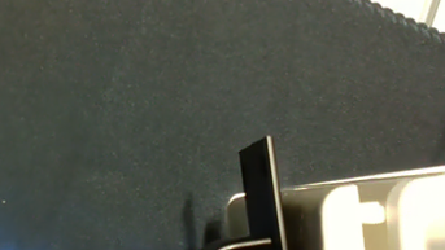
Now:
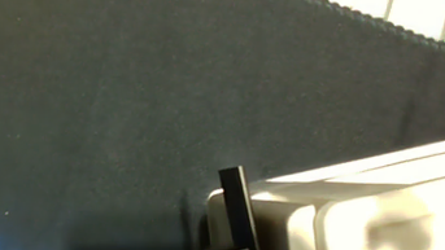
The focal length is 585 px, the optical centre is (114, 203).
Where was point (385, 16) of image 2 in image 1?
[429, 21]
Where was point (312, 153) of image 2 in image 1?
[342, 162]
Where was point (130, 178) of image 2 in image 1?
[142, 173]
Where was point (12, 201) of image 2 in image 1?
[10, 189]
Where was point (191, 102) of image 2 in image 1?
[215, 97]
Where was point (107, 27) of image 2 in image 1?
[129, 8]
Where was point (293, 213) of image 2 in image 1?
moved
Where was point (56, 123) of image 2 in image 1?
[66, 107]
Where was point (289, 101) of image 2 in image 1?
[322, 104]
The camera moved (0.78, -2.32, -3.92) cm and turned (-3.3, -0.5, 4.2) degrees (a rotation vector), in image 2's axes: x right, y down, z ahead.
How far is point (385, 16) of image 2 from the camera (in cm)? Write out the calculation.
Same point in image 1: (429, 21)
Lens distortion: small
Without the rotation = (429, 21) rotated by (3.3, 0.5, -4.2) degrees = (427, -41)
Parallax in y = -41 - 16 = -57 px
Pixels from centre = -41 - 203 = -244 px
Depth = (focal length * move down - pixels from centre * move ahead) / parallax = (585 * (-2.32) - (-244) * (-3.92)) / (-57) = (-1357.2 - 956.48) / (-57) = -2313.68 / (-57) = 40.6 cm
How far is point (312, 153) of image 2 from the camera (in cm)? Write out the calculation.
Same point in image 1: (342, 162)
Lens distortion: small
Without the rotation = (342, 162) rotated by (3.3, 0.5, -4.2) degrees = (345, 111)
Parallax in y = 111 - 153 = -42 px
Pixels from centre = 111 - 203 = -92 px
Depth = (focal length * move down - pixels from centre * move ahead) / parallax = (585 * (-2.32) - (-92) * (-3.92)) / (-42) = (-1357.2 - 360.64) / (-42) = -1717.84 / (-42) = 40.9 cm
